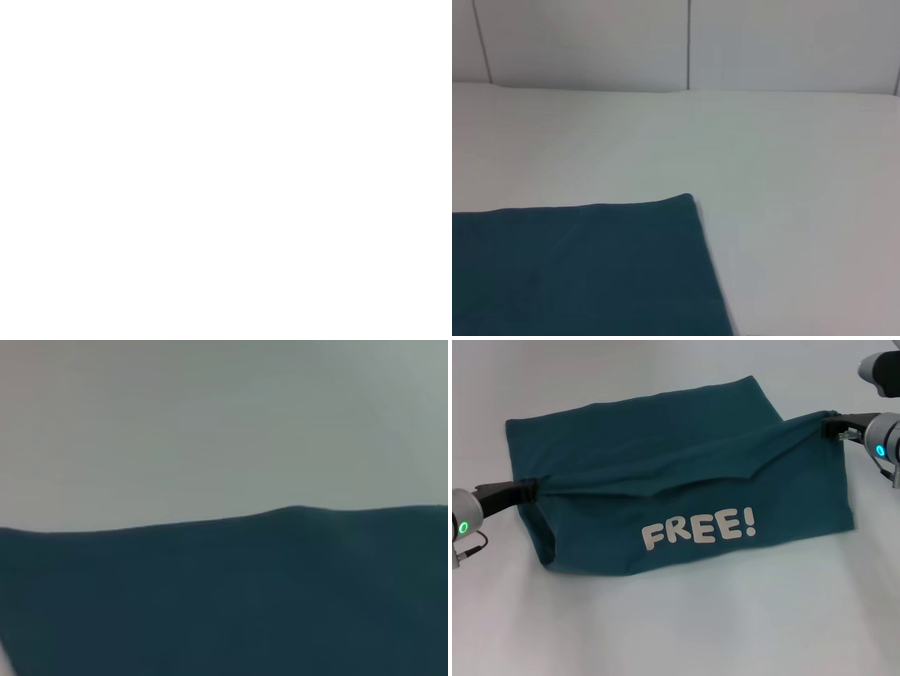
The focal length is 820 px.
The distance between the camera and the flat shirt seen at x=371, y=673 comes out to 0.358 metres.
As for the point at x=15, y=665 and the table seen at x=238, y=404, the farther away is the table seen at x=238, y=404.
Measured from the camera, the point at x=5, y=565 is 0.371 metres away.
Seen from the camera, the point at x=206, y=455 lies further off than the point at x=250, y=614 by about 0.136 metres.
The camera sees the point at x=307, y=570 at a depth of 0.418 metres.
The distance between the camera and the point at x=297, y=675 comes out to 0.346 metres.
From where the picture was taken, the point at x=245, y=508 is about 0.463 metres away.
